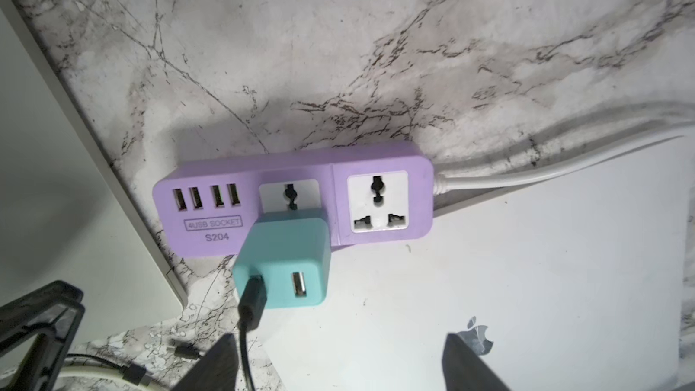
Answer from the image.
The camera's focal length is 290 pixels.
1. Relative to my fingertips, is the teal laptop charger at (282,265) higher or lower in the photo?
higher
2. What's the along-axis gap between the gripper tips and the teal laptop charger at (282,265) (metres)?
0.037 metres
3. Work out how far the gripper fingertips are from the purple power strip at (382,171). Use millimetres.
91 millimetres
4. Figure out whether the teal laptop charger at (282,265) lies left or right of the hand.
left
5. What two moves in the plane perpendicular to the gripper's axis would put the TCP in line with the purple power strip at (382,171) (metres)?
right 0.021 metres, then up 0.025 metres
